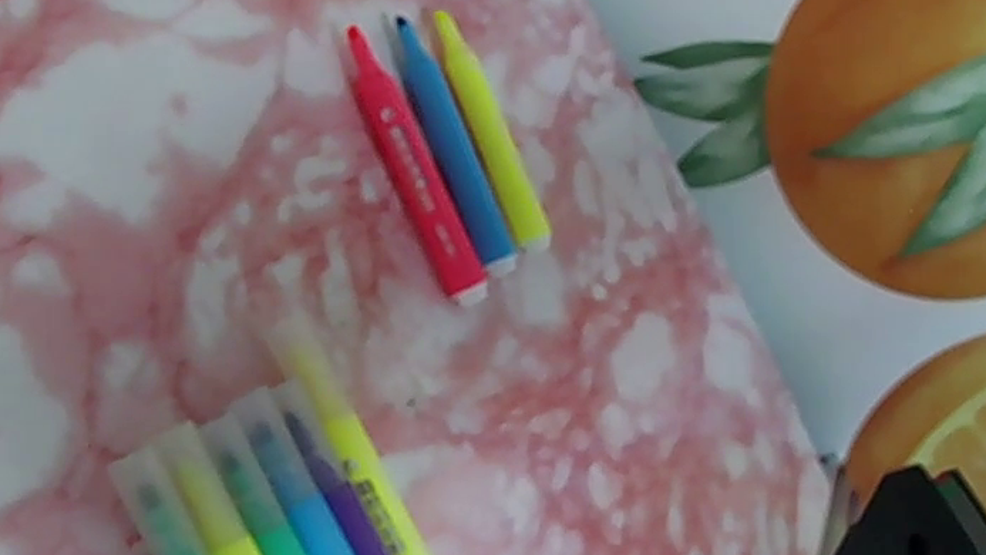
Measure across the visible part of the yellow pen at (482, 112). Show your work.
Physical size ≈ 12.1 cm
Edge pixels: (440, 11), (539, 248)
Size in pixels = √((539 - 440)² + (248 - 11)²) = 257 px
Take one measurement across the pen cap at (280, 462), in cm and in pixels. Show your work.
Physical size ≈ 3.5 cm
Edge pixels: (247, 396), (301, 503)
Size in pixels = √((301 - 247)² + (503 - 396)²) = 120 px
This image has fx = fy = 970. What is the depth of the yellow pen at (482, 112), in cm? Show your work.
Depth = focal length × physical size / size in pixels = 970 × 12.1 / 257 = 45.7 cm
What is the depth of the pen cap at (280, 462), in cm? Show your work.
Depth = focal length × physical size / size in pixels = 970 × 3.5 / 120 = 28.3 cm
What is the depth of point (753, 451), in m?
0.585
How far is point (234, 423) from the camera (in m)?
0.262
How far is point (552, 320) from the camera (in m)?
0.444
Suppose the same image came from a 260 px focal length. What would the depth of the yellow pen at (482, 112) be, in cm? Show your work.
Depth = focal length × physical size / size in pixels = 260 × 12.1 / 257 = 12.2 cm
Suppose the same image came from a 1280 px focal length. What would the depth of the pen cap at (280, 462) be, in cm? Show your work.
Depth = focal length × physical size / size in pixels = 1280 × 3.5 / 120 = 37.3 cm
